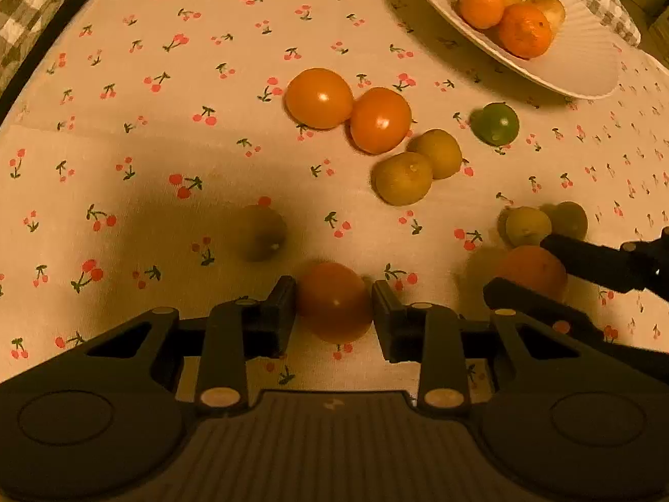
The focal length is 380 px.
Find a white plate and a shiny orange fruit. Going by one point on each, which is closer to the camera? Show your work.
White plate: at (580, 63), depth ≈ 25.3 cm
Shiny orange fruit: at (382, 116), depth ≈ 18.8 cm
Comparison: 18.8 < 25.3
Closer: shiny orange fruit
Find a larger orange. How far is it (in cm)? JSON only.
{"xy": [524, 29], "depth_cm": 22.0}
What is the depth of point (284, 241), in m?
0.176
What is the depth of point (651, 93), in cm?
33.6
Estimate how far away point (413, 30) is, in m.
0.257
